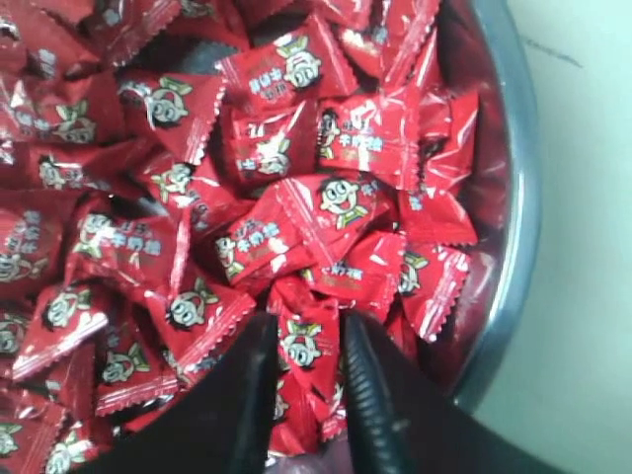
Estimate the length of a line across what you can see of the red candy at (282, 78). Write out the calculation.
Actual size ≈ 3.8 cm
Edges: (234, 103), (338, 50)
Size in the image = sqrt((338 - 234)^2 + (103 - 50)^2) = 117 px
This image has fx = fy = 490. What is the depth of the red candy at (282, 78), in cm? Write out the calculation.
Depth = focal length * actual size / size in the image = 490 * 3.8 / 117 = 15.9 cm
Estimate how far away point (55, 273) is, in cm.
15.8
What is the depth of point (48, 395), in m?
0.160
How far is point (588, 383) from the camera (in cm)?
16.8
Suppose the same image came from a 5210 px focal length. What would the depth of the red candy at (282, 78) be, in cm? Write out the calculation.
Depth = focal length * actual size / size in the image = 5210 * 3.8 / 117 = 169.2 cm
